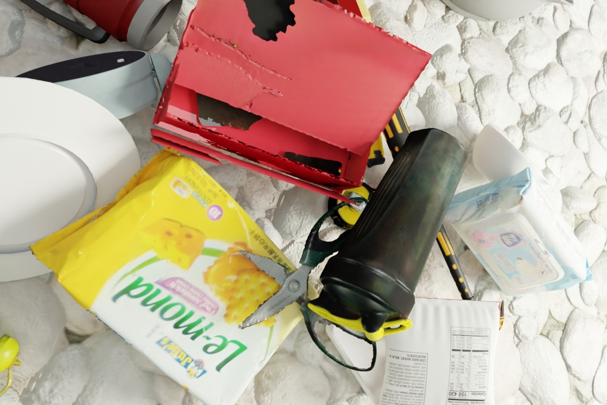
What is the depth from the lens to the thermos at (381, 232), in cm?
52.9
